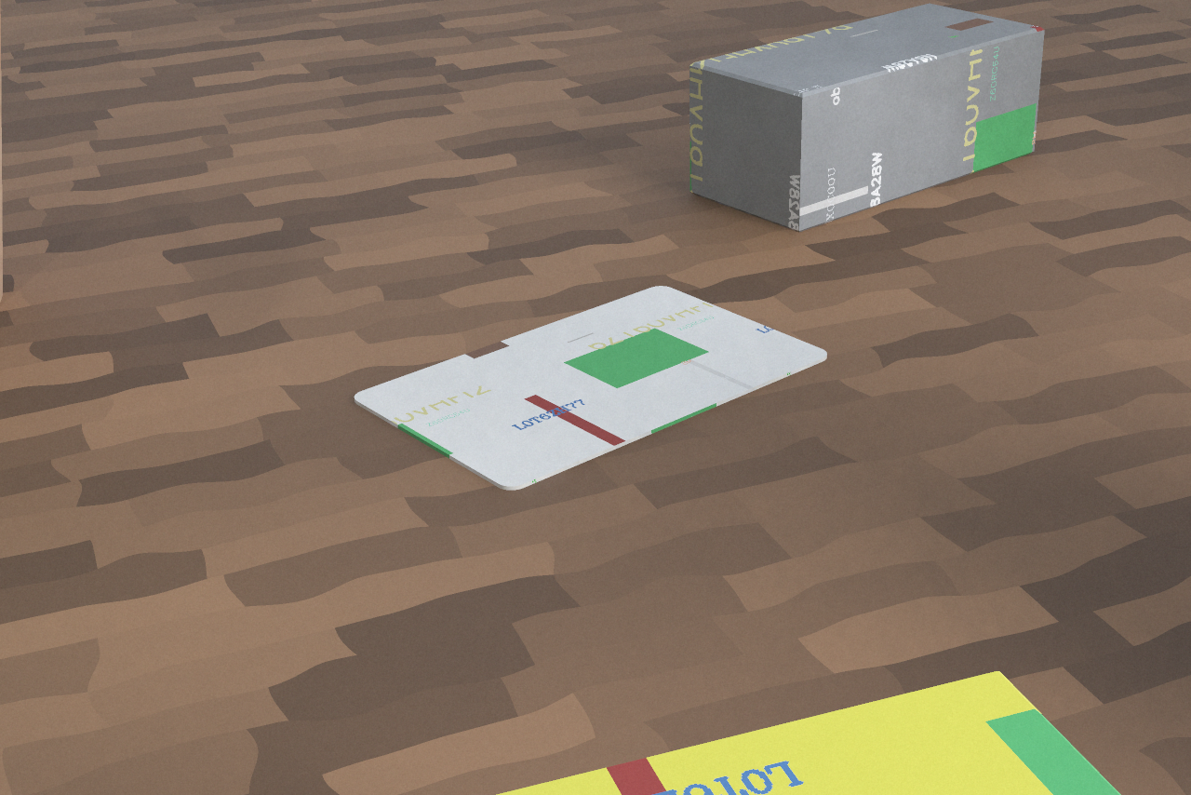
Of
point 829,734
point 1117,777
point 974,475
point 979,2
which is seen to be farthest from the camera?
point 979,2

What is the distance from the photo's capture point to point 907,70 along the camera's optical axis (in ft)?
1.420

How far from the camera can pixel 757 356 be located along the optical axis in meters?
0.361

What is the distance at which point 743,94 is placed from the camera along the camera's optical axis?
428 millimetres

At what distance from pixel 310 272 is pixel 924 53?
0.166 meters

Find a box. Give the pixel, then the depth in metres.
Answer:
(863,113), 0.428 metres

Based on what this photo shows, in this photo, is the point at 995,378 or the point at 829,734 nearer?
the point at 829,734

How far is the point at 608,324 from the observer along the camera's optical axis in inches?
14.89

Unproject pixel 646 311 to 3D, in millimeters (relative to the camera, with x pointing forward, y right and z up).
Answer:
(384, 11, 19)

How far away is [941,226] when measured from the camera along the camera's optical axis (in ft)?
1.407

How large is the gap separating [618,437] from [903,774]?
187 mm

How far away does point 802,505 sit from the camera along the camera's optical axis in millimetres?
306

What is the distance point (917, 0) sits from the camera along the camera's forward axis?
0.645 m

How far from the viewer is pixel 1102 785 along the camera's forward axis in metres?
0.143

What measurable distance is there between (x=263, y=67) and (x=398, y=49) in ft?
0.157

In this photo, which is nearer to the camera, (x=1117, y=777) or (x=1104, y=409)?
(x=1117, y=777)

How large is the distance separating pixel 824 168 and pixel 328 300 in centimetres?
12.6

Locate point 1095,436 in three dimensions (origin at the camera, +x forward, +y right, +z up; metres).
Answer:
(0.326, 0.095, -0.007)
